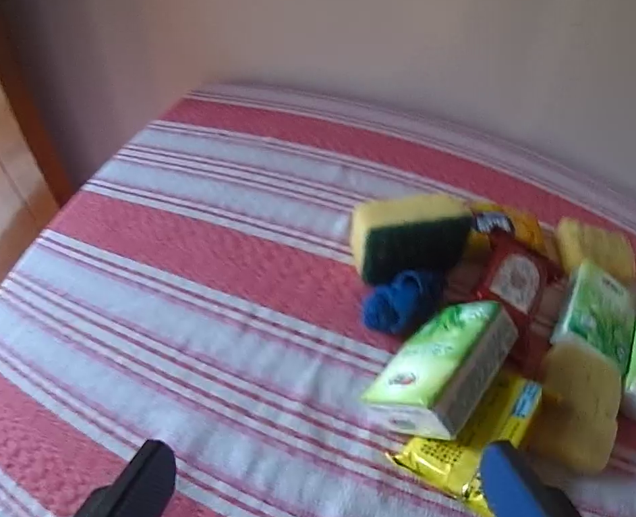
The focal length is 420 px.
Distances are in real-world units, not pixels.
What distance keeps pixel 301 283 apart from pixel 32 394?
0.629ft

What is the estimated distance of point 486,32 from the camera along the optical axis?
33.2 centimetres

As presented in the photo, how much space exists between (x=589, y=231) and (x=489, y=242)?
0.328 feet

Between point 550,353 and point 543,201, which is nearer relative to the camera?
point 550,353

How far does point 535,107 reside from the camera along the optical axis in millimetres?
360

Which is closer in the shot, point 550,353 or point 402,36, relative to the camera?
point 550,353

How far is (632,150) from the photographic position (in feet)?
1.072

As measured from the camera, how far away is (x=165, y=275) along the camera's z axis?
0.883ft

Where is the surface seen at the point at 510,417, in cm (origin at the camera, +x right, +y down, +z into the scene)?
(9.0, 7.1, 16.8)

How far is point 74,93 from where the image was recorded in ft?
2.052

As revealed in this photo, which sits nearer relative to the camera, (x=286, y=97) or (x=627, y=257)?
(x=627, y=257)

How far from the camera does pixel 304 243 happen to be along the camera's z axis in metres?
0.287

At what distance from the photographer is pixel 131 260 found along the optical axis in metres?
0.279

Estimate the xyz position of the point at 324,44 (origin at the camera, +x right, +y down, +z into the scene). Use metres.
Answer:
(0.006, -0.238, 0.418)

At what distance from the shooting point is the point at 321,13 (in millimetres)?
392

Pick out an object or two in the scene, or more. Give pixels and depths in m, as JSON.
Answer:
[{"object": "red packet", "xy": [516, 282], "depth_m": 0.229}, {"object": "yellow packet", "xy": [466, 445], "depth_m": 0.166}, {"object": "plain yellow sponge", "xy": [576, 410], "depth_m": 0.180}, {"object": "blue cloth", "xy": [402, 300], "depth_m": 0.217}, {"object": "red-and-white striped cloth", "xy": [204, 309], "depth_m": 0.250}, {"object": "yellow-green sponge", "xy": [409, 243], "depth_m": 0.228}]

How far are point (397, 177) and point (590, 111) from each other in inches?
8.51

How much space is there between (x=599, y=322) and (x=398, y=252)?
134mm
